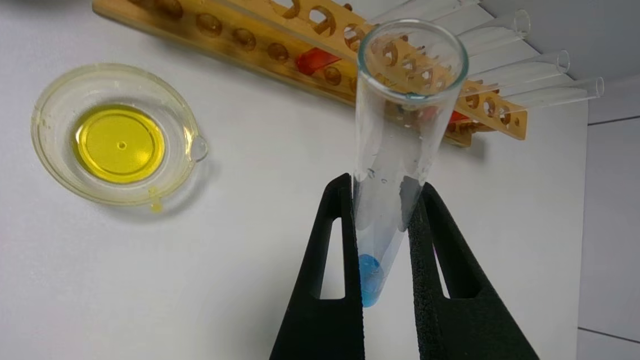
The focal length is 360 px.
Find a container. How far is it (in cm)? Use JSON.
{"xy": [44, 151], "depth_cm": 23.5}
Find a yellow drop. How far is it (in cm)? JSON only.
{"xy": [156, 206], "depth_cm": 27.5}
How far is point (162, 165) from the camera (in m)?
0.275
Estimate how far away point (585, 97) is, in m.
0.323
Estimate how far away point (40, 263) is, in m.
0.234
